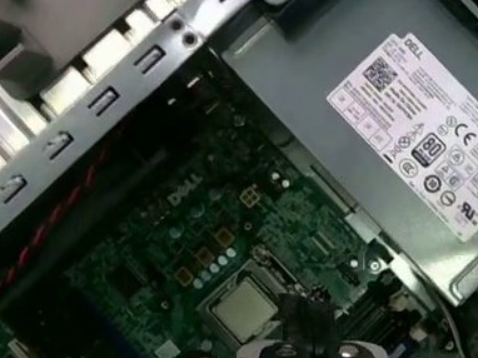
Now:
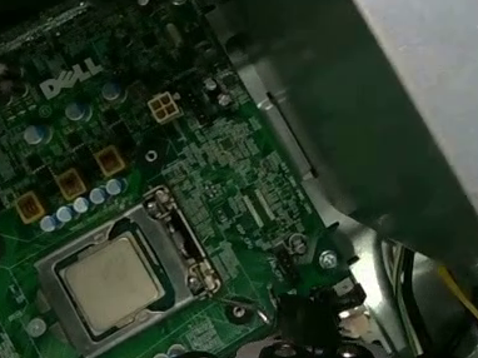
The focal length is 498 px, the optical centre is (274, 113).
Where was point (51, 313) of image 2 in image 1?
[213, 335]
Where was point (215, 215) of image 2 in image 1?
[297, 254]
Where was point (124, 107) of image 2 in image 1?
[223, 200]
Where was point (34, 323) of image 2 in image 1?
[204, 343]
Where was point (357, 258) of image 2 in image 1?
[393, 258]
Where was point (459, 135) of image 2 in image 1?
[409, 244]
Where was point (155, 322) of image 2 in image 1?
[276, 327]
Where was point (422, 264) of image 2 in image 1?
hidden
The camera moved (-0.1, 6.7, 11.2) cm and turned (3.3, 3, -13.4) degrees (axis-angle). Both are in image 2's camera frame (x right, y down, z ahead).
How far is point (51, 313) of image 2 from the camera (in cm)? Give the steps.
Match in image 1: (213, 335)
Lens distortion: small
Without the rotation = (213, 335) rotated by (-3.3, -3, 13.4) degrees = (129, 348)
Disparity in x = 129 - 51 = 78 px
Pixels from centre = 129 - 274 = -145 px
Depth = (focal length * move right - pixels from centre * move ahead) / disparity = (498 * (-0.1) - (-145) * 11.2) / 78 = (-49.8 - (-1624)) / 78 = 1574.2 / 78 = 20.2 cm
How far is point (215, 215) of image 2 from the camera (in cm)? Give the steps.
Match in image 1: (297, 254)
Lens distortion: small
Without the rotation = (297, 254) rotated by (-3.3, -3, 13.4) degrees = (234, 284)
Disparity in y = 284 - 215 = 69 px
Pixels from centre = 284 - 113 = 171 px
Depth = (focal length * move down - pixels from centre * move ahead) / disparity = (498 * 6.7 - 171 * 11.2) / 69 = (3336.6 - 1915.2) / 69 = 1421.4 / 69 = 20.6 cm
